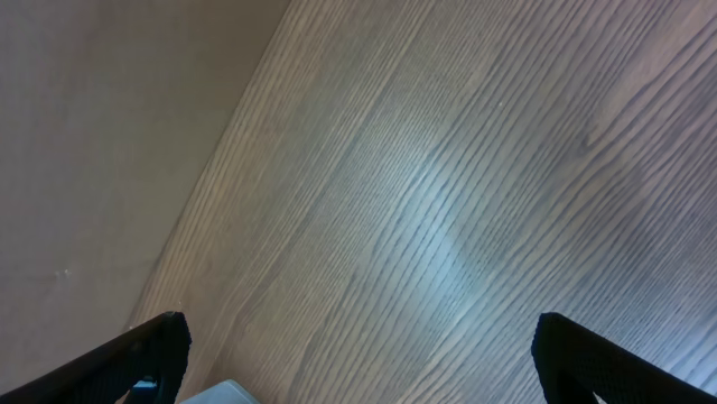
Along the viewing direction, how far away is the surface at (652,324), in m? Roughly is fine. 0.32 m
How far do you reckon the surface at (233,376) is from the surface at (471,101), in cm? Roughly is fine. 45 cm
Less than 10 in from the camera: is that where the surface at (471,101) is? no
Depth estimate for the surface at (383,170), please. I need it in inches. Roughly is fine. 16 in
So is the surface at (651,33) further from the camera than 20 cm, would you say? yes
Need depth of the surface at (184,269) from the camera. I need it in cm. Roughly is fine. 51 cm
